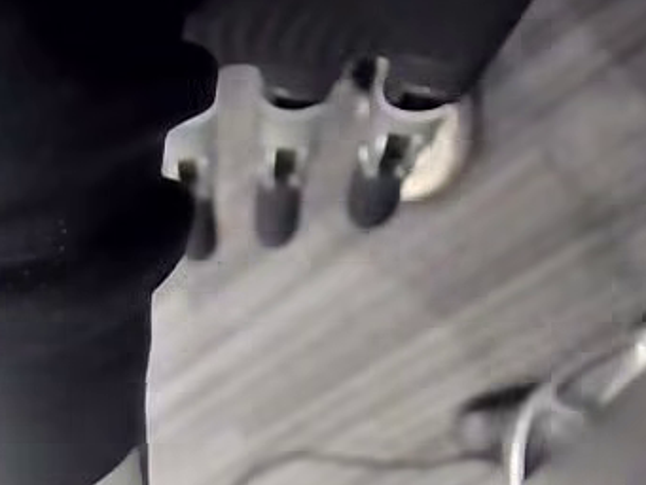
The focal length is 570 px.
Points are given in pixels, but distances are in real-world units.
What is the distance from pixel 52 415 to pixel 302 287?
583 mm

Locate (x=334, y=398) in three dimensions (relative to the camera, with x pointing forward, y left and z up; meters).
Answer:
(0.622, -0.013, -0.172)

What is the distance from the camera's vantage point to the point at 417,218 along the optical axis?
614mm

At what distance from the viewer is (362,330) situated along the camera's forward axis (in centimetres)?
61.8

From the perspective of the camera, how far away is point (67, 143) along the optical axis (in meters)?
0.049

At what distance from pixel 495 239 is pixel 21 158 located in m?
0.574

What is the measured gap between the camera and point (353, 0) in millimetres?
77

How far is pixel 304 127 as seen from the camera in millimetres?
158

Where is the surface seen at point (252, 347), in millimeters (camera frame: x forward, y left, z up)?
(651, 80, -122)

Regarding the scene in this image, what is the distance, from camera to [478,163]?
1.987ft

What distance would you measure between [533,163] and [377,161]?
47.4cm

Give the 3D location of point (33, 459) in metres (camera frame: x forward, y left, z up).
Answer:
(0.057, 0.032, -0.024)

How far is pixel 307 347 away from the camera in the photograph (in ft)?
2.079

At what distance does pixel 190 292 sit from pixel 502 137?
0.373m

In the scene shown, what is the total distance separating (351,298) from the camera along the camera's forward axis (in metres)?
0.623

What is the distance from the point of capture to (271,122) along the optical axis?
0.158 meters

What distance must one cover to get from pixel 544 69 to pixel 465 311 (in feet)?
0.783
